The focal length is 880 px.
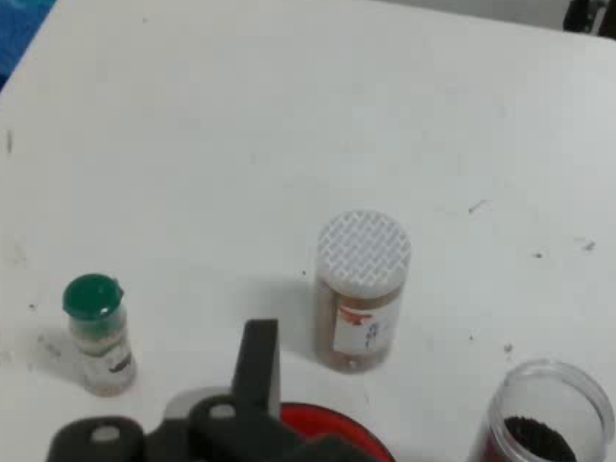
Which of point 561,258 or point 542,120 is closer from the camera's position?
point 561,258

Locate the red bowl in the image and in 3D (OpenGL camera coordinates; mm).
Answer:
(324, 421), at (11, -125, -575)

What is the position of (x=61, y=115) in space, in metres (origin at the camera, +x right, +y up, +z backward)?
(-0.226, 0.106, -0.823)

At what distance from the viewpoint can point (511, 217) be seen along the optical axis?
764 millimetres

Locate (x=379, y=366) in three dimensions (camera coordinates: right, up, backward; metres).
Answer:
(0.054, -0.104, -0.669)

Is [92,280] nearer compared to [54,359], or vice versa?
[92,280]

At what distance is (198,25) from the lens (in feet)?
2.982

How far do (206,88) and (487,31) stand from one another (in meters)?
0.300

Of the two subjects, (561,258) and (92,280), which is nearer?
(92,280)

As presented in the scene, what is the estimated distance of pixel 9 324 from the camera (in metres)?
0.681

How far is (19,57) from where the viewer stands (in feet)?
3.145

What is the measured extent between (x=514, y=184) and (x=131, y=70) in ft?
1.251

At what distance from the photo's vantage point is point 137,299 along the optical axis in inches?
27.49

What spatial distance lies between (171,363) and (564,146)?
1.365 feet

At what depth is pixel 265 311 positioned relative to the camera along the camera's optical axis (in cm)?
69.5

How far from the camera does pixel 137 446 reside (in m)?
0.127

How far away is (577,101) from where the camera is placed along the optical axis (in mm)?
857

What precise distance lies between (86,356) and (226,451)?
0.497 metres
